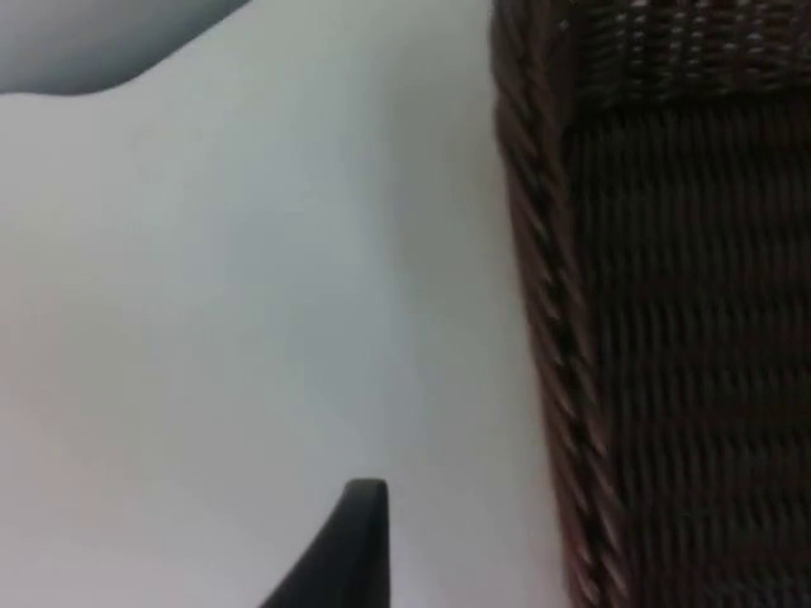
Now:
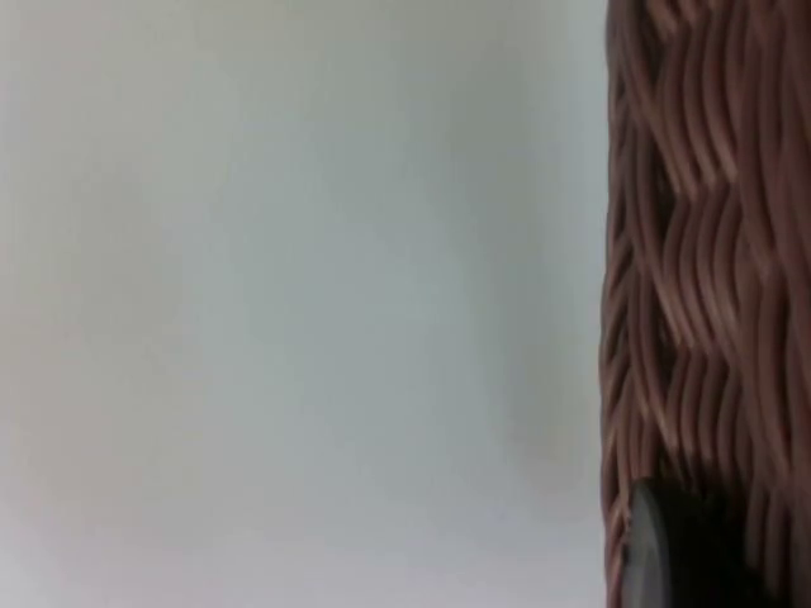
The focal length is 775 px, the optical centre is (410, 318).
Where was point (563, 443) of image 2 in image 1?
hidden
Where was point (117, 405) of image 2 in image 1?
[154, 571]
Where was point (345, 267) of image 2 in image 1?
[361, 359]
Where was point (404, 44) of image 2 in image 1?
[369, 104]
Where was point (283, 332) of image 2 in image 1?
[310, 448]
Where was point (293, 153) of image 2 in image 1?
[277, 255]
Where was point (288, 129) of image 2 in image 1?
[266, 232]
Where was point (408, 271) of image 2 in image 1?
[433, 344]
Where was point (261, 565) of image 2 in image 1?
out of view
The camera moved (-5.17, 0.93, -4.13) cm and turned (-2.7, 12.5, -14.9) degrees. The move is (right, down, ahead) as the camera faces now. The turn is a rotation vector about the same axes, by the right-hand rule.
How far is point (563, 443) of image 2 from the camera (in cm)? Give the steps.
Match in image 1: hidden, so can't triangulate
Depth by eye ≈ 33.1 cm
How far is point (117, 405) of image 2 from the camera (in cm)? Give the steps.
Match in image 1: (154, 571)
Lens distortion: small
Without the rotation = (154, 571) rotated by (2.7, -12.5, 14.9) degrees = (-105, 453)
Parallax in x = -105 - 117 = -222 px
Pixels from centre = -105 - 410 = -515 px
Depth = (focal length * move right - pixels from centre * move ahead) / parallax = (775 * (-5.17) - (-515) * (-4.13)) / (-222) = (-4006.75 - 2126.95) / (-222) = -6133.7 / (-222) = 27.6 cm
